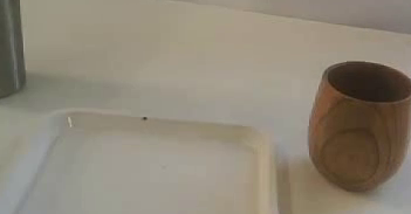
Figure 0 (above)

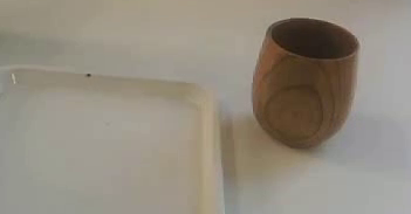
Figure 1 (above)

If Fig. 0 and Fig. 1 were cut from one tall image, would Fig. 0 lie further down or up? Up.
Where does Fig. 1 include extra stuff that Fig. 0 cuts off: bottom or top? Bottom.
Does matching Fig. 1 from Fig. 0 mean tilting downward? Yes.
